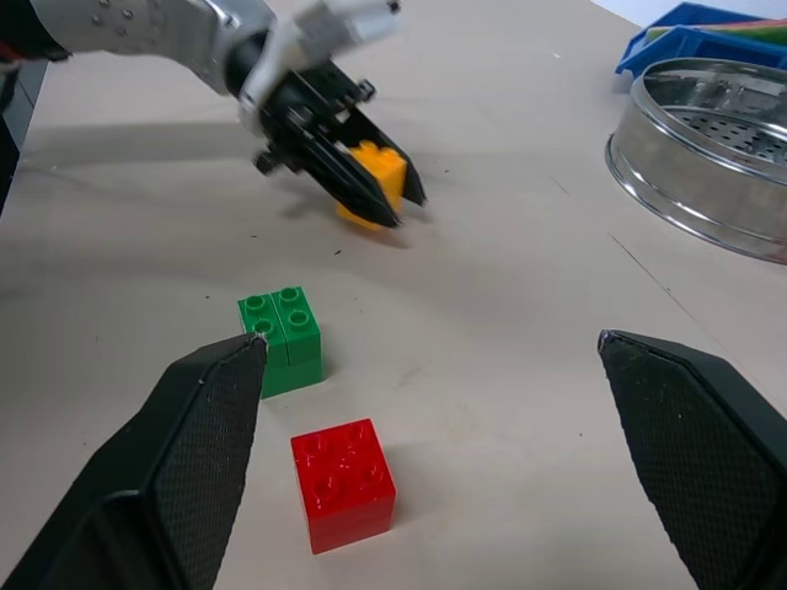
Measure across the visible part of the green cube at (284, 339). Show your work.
Real size ≈ 4.5 cm
Edge pixels: (272, 293), (297, 388)
Apparent size = √((297 - 272)² + (388 - 293)²) = 98 px
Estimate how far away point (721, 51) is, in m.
0.447
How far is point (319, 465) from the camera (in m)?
0.163
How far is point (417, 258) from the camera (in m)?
0.297
